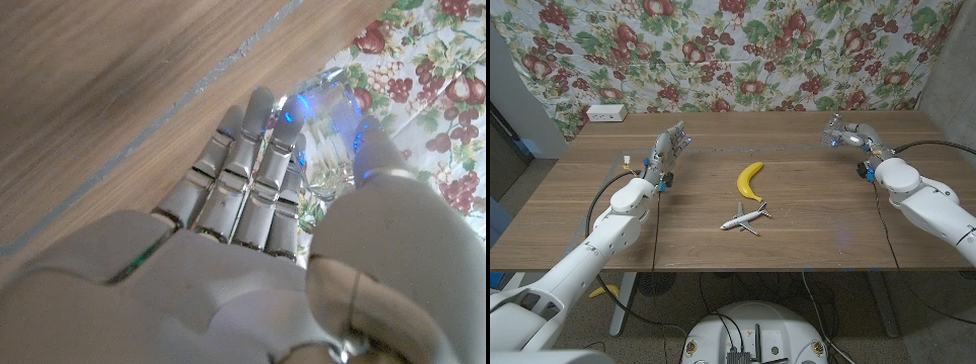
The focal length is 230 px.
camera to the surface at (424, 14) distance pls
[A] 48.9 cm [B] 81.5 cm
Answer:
[A]
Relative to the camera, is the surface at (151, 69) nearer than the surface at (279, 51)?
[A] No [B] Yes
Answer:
[B]
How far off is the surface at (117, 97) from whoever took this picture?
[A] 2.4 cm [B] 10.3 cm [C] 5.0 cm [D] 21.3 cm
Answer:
[D]
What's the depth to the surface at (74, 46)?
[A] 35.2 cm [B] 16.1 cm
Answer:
[B]
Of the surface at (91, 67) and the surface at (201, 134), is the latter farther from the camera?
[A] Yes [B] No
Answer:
[A]
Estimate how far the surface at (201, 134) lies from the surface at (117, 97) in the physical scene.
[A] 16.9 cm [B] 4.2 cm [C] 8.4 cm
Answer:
[A]
